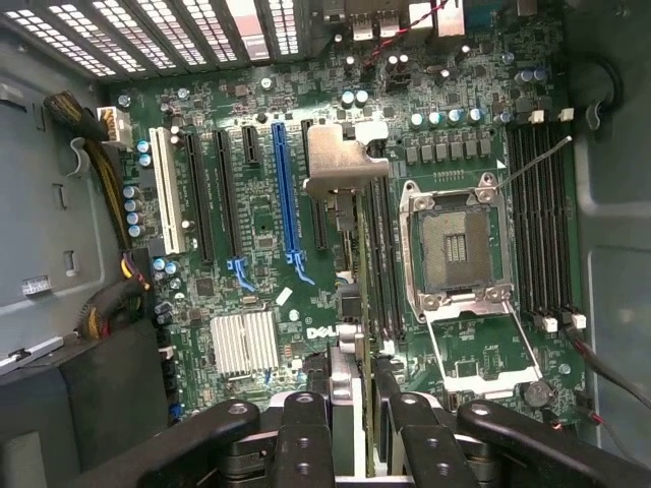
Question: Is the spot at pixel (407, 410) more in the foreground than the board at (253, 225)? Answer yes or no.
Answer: Yes.

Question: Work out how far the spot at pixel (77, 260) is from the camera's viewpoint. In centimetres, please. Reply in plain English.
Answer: The depth of the spot at pixel (77, 260) is 23.3 cm.

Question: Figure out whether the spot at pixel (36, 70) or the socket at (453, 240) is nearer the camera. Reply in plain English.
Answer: Depth-wise, of the socket at (453, 240) and the spot at pixel (36, 70), the nearer is the spot at pixel (36, 70).

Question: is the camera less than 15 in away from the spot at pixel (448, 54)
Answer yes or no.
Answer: Yes.

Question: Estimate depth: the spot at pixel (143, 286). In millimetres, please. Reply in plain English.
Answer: Relative to the camera, the spot at pixel (143, 286) sits at a depth of 240 mm.

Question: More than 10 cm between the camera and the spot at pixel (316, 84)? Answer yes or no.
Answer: Yes.

